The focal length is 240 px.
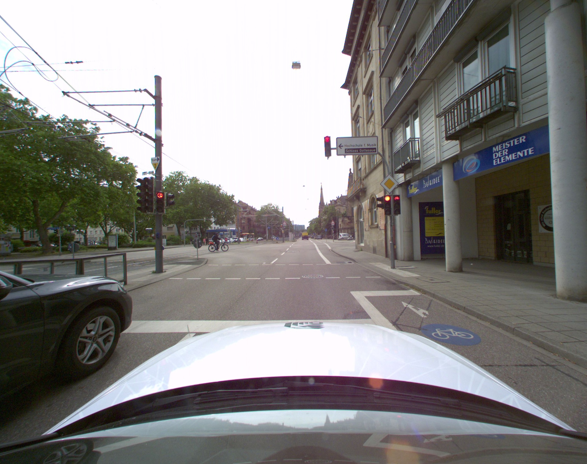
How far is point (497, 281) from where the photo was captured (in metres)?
6.25

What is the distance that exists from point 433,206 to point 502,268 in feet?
15.1

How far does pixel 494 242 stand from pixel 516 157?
21.6ft

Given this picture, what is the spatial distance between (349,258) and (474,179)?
25.6 feet

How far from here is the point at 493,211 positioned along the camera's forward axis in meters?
10.8

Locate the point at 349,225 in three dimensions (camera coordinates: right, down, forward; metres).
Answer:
(17.01, -2.02, 71.35)

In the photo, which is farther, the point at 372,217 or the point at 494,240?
the point at 372,217

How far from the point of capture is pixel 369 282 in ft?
23.5

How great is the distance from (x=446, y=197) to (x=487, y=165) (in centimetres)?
174

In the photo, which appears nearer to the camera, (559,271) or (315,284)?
(559,271)

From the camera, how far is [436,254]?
1233 centimetres

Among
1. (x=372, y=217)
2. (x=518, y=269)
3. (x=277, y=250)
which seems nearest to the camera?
(x=518, y=269)

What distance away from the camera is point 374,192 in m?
15.3

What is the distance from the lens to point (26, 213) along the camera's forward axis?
36.2 m

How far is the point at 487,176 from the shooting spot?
11.1 meters

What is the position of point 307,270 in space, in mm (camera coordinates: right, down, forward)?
(593, 1611, 10115)

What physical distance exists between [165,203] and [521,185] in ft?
47.3

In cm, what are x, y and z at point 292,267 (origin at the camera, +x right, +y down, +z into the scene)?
(-6, 162, 1090)

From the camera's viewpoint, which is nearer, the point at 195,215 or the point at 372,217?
the point at 372,217

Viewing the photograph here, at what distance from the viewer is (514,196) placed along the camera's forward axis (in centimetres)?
1154

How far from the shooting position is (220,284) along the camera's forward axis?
7.34 meters

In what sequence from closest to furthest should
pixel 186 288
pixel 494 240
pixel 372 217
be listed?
pixel 186 288
pixel 494 240
pixel 372 217

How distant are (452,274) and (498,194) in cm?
582
